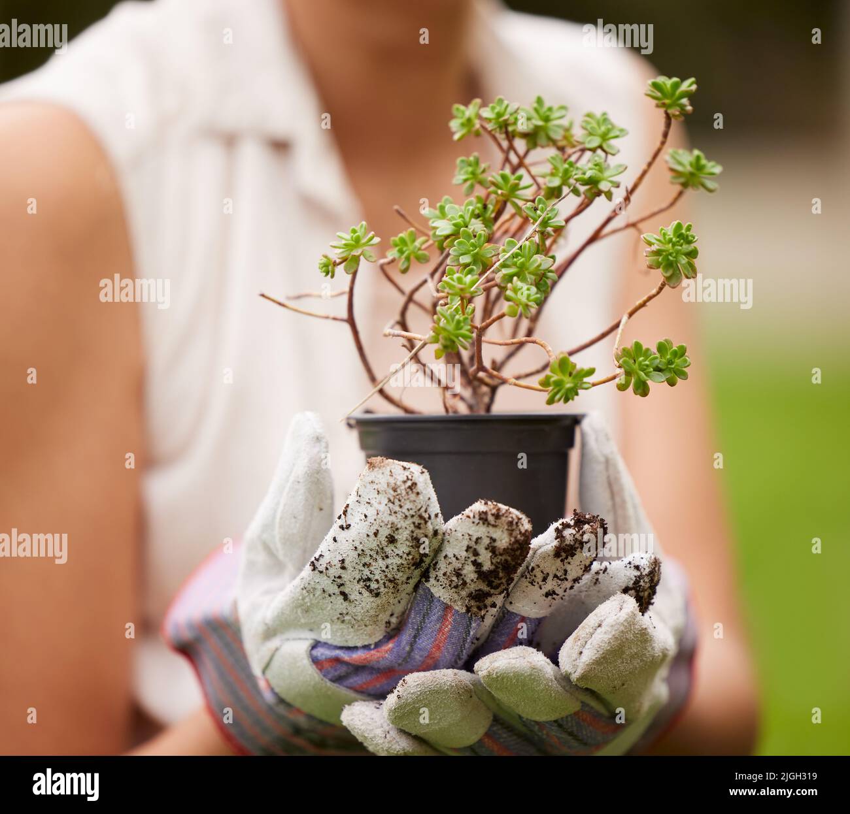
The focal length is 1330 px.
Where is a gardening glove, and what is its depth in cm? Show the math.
Pixel: (342, 597)
Opposite edges: (204, 686), (495, 503)
Size in pixels = sqrt((495 - 204)^2 + (686 - 503)^2) = 344 px
True size ≈ 14.3 cm
Distance from the camera = focal length * true size / size in pixels = 1330 * 14.3 / 344 = 55.3 cm
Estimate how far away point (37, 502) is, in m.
0.773
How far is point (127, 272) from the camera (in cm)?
82.9
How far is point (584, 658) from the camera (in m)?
0.527
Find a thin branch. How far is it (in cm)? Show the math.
Pixel: (626, 200)
Opposite edges: (560, 277), (671, 120)
Size in pixels = sqrt((671 - 560)^2 + (277 - 120)^2) = 192 px
True size ≈ 8.7 cm
Distance from the camera = focal length * true size / size in pixels = 1330 * 8.7 / 192 = 60.3 cm
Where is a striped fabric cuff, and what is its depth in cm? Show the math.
Pixel: (234, 675)
Opposite edges: (183, 587), (297, 754)
Size in pixels = sqrt((297 - 183)^2 + (754 - 587)^2) = 202 px
True size ≈ 9.7 cm
Distance from the camera = focal length * true size / size in pixels = 1330 * 9.7 / 202 = 63.9 cm
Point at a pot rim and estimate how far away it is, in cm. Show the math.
Pixel: (463, 417)
Opposite edges: (346, 419), (586, 414)
Size in pixels = sqrt((586 - 346)^2 + (419 - 414)^2) = 240 px
True size ≈ 10.2 cm
Distance from the camera = focal length * true size / size in pixels = 1330 * 10.2 / 240 = 56.5 cm
